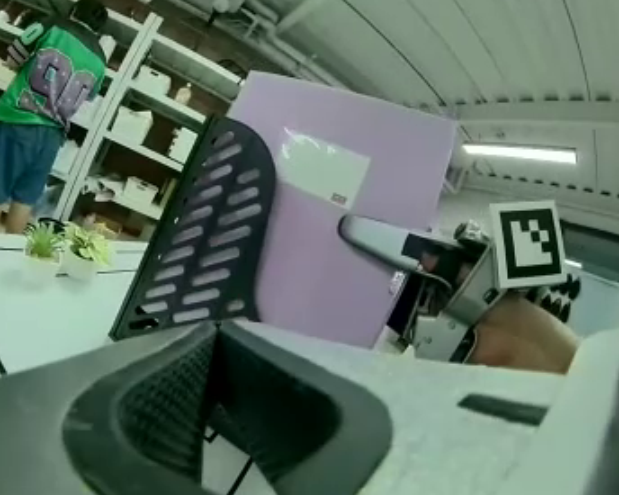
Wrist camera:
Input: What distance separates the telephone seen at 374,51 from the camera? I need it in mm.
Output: no telephone in view
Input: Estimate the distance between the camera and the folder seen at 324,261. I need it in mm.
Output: 277 mm
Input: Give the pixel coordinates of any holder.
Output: 200,227
